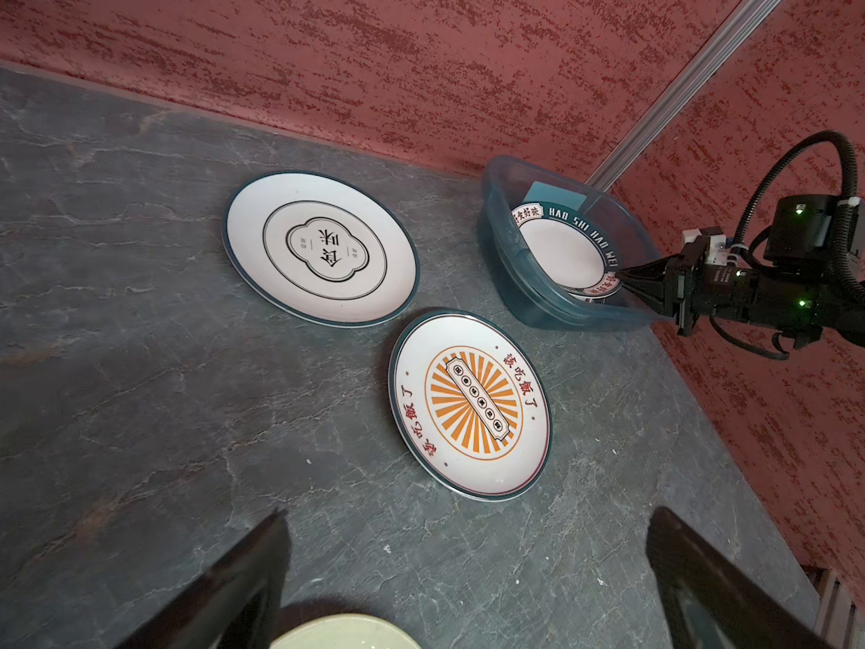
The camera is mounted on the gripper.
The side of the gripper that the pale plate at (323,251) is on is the left.
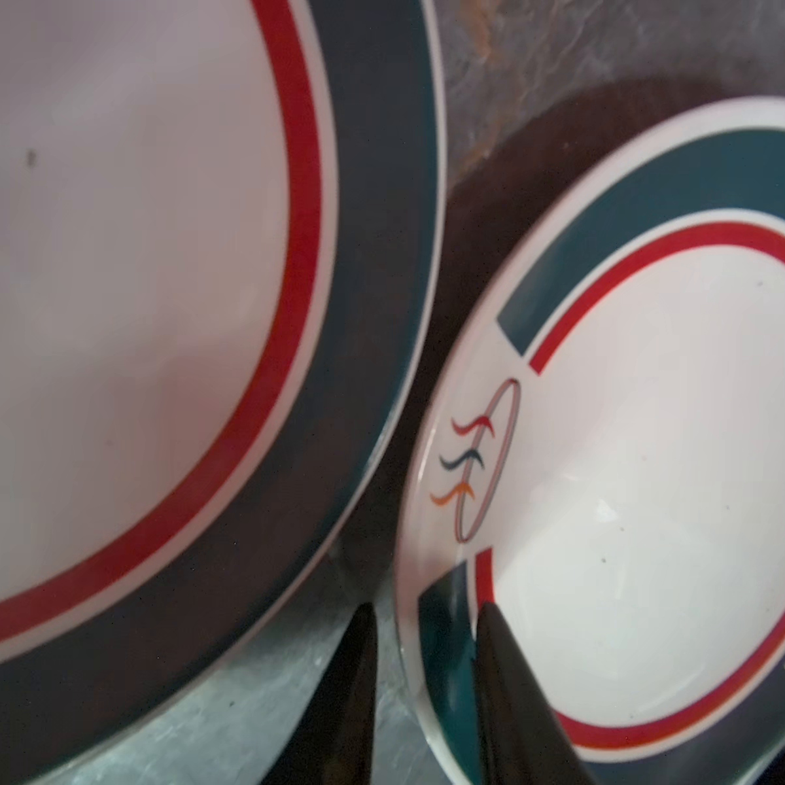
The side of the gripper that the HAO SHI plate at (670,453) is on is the right.
